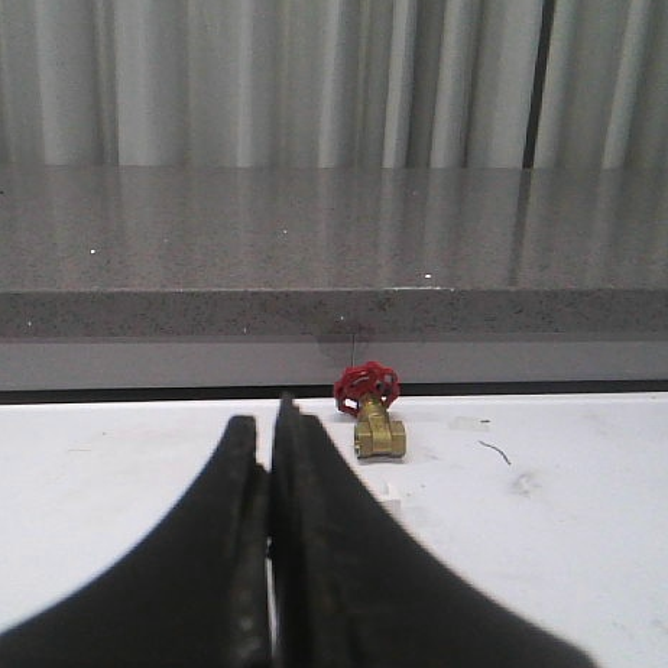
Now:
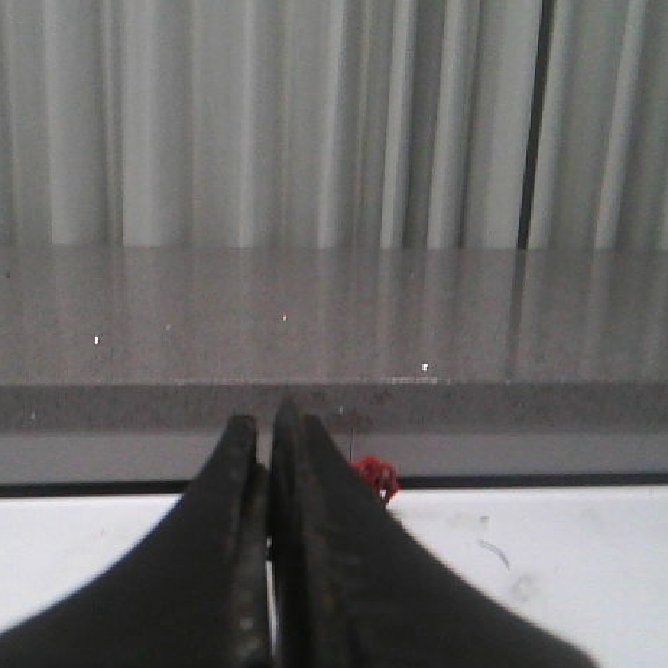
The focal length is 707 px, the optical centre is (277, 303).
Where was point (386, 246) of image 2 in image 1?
[389, 165]
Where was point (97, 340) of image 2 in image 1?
[93, 252]
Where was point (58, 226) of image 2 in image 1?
[52, 146]
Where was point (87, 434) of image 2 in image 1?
[85, 342]
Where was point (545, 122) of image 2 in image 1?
[555, 34]
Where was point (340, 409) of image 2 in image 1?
[341, 317]
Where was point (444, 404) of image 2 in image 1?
[447, 310]
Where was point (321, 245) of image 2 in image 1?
[322, 164]
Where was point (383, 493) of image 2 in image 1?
[384, 399]
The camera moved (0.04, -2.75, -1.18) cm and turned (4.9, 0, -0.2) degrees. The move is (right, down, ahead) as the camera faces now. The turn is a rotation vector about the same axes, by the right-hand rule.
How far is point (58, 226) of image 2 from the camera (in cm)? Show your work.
In image 1: (52, 146)
Lens distortion: small
Without the rotation = (52, 146) rotated by (-4.9, 0, 0.2) degrees = (56, 208)
Disparity in y = 208 - 226 = -18 px
Pixels from centre = 208 - 303 = -95 px
Depth = (focal length × move down - pixels from centre × move ahead) / disparity = (707 × (-2.75) - (-95) × (-1.18)) / (-18) = (-1944.25 - 112.1) / (-18) = -2056.35 / (-18) = 114.2 cm
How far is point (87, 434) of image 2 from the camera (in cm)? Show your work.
In image 1: (85, 342)
Lens distortion: small
Without the rotation = (85, 342) rotated by (-4.9, 0, 0.2) degrees = (83, 402)
Disparity in y = 402 - 434 = -32 px
Pixels from centre = 402 - 303 = 99 px
Depth = (focal length × move down - pixels from centre × move ahead) / disparity = (707 × (-2.75) - 99 × (-1.18)) / (-32) = (-1944.25 - (-116.82)) / (-32) = -1827.43 / (-32) = 57.1 cm
